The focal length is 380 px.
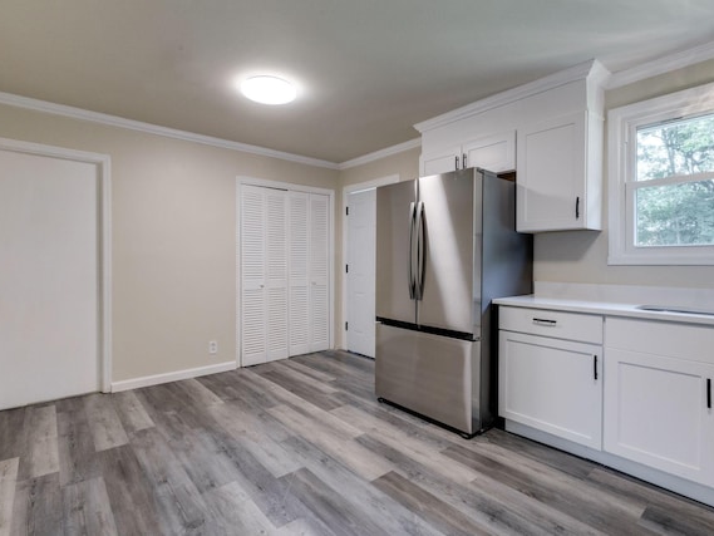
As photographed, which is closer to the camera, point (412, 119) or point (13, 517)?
point (13, 517)

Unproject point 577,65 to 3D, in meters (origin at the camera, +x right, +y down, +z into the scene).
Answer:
(1.40, -1.28, 2.47)

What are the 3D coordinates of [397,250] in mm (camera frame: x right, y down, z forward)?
(312, -139, 3032)

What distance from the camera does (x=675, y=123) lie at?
2.45m

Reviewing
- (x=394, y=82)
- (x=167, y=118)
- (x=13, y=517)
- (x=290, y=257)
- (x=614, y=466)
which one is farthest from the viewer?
(x=290, y=257)

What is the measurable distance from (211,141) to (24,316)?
2.23 m

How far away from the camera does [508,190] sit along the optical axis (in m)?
2.83

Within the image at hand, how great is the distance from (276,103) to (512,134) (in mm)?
1752

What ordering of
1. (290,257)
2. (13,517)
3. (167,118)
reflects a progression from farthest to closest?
1. (290,257)
2. (167,118)
3. (13,517)

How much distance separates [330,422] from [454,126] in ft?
8.40

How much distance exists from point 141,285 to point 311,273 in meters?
1.93

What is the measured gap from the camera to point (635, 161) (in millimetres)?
2584

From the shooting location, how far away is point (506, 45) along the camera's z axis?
2237mm

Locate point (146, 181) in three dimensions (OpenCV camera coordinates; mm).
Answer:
(-1952, -801, 3489)

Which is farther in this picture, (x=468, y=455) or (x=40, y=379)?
(x=40, y=379)

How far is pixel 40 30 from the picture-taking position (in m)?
2.03

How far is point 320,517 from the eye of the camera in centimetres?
178

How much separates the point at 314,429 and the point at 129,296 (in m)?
2.09

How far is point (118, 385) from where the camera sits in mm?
3331

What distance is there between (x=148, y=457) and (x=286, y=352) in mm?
2317

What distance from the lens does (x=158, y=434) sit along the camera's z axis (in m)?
2.55

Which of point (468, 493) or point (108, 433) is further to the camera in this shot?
point (108, 433)

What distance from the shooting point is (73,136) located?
313cm
